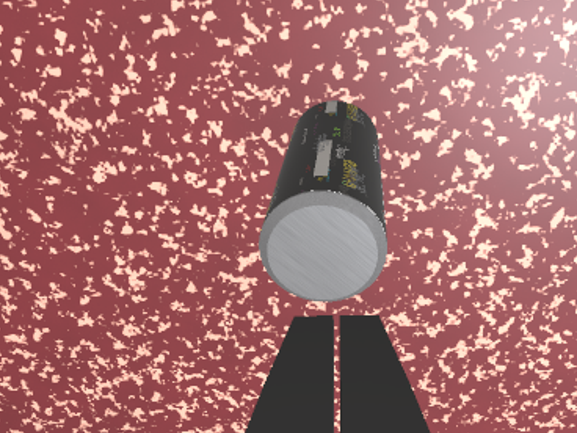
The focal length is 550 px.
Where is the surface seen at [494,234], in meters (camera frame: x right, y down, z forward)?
(0.139, 0.012, 0.357)

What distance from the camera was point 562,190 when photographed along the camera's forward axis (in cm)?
33.7

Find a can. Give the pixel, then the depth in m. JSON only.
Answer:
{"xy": [326, 207], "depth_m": 0.212}

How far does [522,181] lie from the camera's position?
1.106 feet

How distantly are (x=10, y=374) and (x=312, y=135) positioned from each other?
0.343 m

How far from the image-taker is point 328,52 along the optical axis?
0.315 m

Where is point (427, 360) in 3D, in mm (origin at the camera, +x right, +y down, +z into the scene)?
(107, 110, 414)

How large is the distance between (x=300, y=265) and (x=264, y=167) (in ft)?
0.458

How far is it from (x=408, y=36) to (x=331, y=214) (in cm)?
14.6

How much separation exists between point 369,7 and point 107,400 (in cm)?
36.9

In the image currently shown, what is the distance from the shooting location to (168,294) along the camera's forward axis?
1.348ft

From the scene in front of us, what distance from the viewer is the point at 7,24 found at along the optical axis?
0.332 metres

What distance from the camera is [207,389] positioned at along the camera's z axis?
452mm

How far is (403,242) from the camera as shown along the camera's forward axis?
1.208 ft

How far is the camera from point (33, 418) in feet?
1.601
